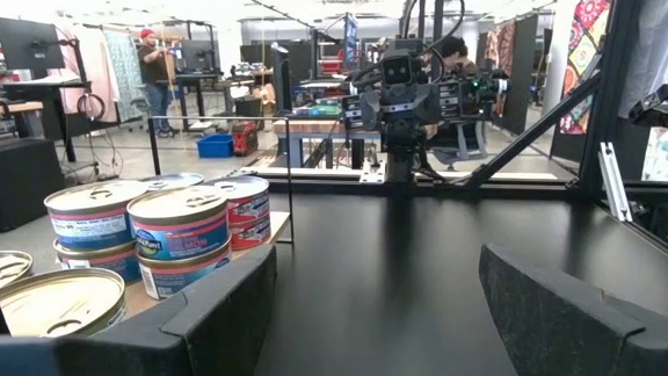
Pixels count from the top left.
How far does the surface at x=298, y=73 lie from the point of view of this shot, in feet? A rough figure will do. Number only.
12

what depth is the surface at x=27, y=188 at
Report lengths in feet. A rough figure will do. Number only.
10

For this photo, is the surface at x=351, y=30 or the surface at x=168, y=64 closer to the camera?
surface at x=351, y=30

How far apart are the surface at x=0, y=214 and the surface at x=13, y=55 in real space, point to point, in feet? A rough figure will do. Number only.
5

